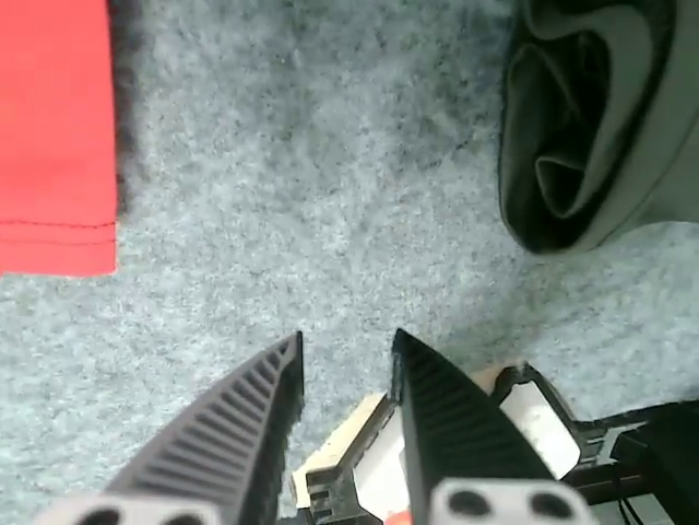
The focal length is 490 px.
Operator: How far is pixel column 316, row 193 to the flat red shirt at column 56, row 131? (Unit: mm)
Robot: 72 mm
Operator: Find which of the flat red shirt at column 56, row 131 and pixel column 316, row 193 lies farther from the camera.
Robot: Pixel column 316, row 193
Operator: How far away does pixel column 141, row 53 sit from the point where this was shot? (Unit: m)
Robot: 0.127 m
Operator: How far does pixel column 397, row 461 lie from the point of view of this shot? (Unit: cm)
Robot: 22.3 cm
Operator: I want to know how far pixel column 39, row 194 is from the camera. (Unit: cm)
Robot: 11.8 cm
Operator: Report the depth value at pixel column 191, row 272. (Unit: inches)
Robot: 6.5 in
